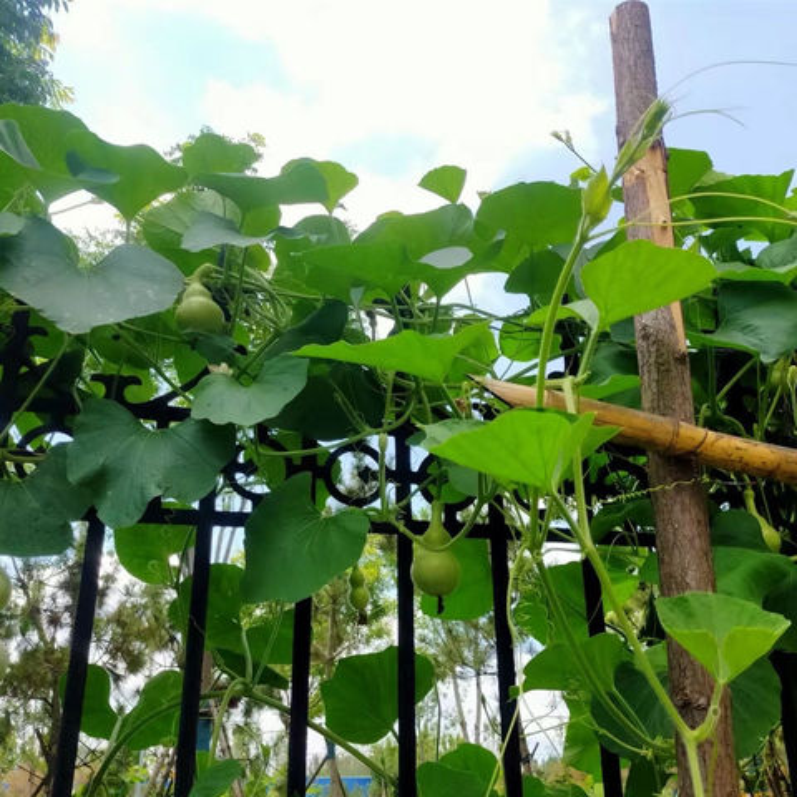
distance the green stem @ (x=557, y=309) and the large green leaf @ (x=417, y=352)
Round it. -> 15 centimeters
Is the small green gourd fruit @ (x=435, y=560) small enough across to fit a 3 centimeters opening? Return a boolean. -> False
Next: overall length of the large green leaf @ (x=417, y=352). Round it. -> 18 centimeters
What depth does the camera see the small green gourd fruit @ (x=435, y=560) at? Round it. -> 119 centimeters
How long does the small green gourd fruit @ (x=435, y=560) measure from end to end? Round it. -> 11 centimeters
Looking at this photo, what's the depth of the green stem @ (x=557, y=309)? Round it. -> 100 centimeters
